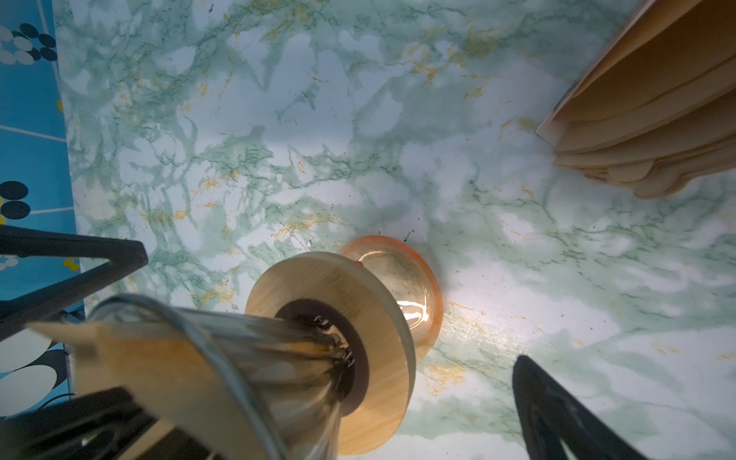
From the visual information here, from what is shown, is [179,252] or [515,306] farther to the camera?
[179,252]

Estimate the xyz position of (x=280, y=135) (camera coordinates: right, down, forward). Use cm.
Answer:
(-10.3, -7.8, 24.4)

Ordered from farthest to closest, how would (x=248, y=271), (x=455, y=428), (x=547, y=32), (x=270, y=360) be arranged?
(x=248, y=271) > (x=455, y=428) > (x=547, y=32) > (x=270, y=360)

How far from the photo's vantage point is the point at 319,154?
23.1 centimetres

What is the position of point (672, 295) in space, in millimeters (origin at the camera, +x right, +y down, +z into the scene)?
(171, 41, 154)

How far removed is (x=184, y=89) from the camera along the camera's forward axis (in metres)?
0.283

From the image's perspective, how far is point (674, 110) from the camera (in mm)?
105

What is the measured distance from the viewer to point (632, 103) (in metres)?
0.122

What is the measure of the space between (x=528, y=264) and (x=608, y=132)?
88 millimetres

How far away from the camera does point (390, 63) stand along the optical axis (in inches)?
7.77

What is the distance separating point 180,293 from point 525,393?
0.406 meters

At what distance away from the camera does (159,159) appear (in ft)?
1.033

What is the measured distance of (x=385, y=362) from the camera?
11.7cm

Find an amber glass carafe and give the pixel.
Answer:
[410, 279]

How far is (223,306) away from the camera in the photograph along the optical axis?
0.308m

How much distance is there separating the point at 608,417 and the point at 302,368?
21.4 centimetres

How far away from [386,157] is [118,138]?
0.385m

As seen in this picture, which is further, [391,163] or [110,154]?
[110,154]
